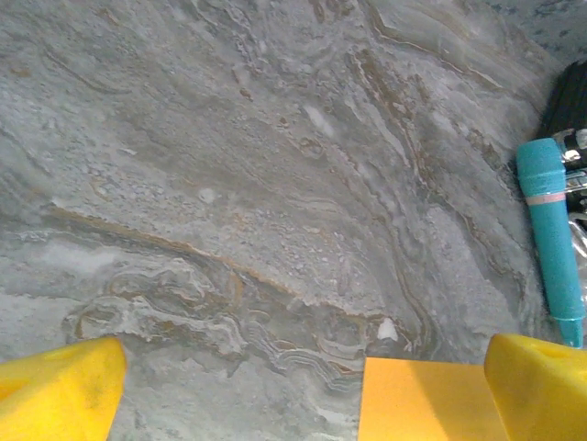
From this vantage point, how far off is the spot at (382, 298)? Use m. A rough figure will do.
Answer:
0.30 metres.
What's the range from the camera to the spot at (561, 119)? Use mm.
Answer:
430 millimetres.
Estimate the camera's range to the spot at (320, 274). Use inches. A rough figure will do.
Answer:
11 inches.
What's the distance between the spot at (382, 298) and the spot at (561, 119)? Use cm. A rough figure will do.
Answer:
34 centimetres.
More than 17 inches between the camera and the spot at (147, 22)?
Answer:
Nope.
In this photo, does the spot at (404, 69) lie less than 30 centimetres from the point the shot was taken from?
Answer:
Nope.
